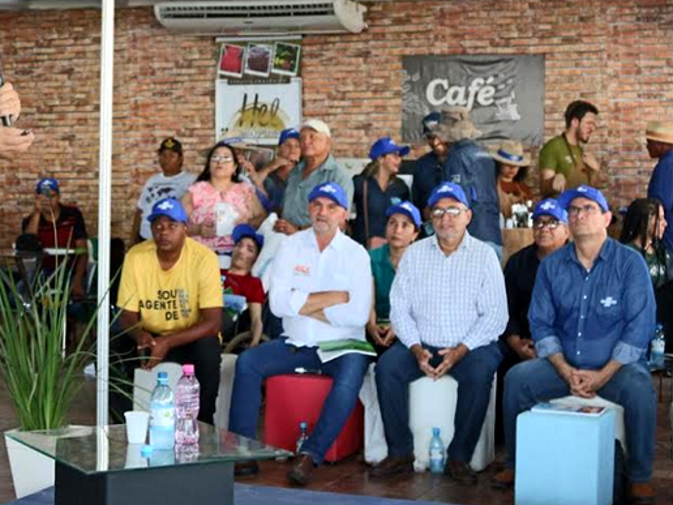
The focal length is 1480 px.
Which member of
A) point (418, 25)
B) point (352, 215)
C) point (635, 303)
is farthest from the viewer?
point (418, 25)

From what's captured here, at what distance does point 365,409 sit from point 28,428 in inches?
76.8

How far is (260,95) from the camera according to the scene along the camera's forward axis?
13.6m

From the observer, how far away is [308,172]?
8.60 m

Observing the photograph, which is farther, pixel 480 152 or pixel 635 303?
pixel 480 152

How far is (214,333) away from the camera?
674 cm

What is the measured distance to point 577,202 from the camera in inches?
250

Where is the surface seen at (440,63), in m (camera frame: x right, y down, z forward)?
(0.90, -1.64, 12.97)

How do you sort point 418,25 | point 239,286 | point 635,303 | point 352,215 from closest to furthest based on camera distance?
1. point 635,303
2. point 239,286
3. point 352,215
4. point 418,25

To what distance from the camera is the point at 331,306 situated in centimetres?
677

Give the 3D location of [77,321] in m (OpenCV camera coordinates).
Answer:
(-1.81, 0.48, 10.25)

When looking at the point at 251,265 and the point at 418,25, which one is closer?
the point at 251,265

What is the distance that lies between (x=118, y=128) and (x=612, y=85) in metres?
4.71

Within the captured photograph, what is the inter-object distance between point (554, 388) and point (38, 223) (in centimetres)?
711

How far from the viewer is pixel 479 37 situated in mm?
12873

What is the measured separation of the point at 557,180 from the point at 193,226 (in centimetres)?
318

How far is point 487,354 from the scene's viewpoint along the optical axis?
6.54 m

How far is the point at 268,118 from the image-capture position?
13615 mm

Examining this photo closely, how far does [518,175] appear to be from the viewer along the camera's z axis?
12.2m

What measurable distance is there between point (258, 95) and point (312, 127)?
518cm

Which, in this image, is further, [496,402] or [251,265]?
[251,265]

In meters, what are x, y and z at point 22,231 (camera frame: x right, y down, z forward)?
(-2.81, -0.19, 13.12)

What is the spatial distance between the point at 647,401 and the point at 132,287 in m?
2.33
